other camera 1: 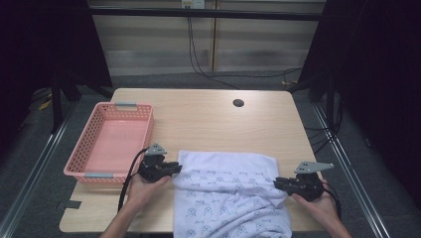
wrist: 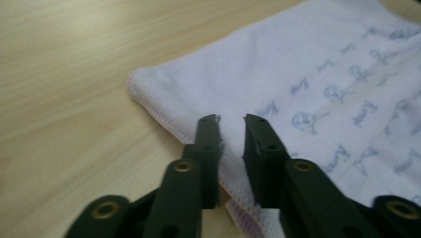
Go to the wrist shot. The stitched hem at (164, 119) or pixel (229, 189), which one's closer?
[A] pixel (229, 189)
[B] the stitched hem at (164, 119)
[A] pixel (229, 189)
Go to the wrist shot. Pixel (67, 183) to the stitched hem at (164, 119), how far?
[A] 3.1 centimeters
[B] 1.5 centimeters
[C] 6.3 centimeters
[C] 6.3 centimeters
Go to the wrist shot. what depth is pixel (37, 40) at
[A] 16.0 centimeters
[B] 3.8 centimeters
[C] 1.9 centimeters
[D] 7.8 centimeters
[A] 16.0 centimeters
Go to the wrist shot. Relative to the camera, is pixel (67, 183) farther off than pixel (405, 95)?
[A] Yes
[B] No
[B] No
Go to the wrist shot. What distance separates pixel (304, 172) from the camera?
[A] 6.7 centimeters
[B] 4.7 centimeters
[A] 6.7 centimeters
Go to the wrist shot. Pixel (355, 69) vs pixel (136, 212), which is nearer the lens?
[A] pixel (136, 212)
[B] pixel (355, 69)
[A] pixel (136, 212)
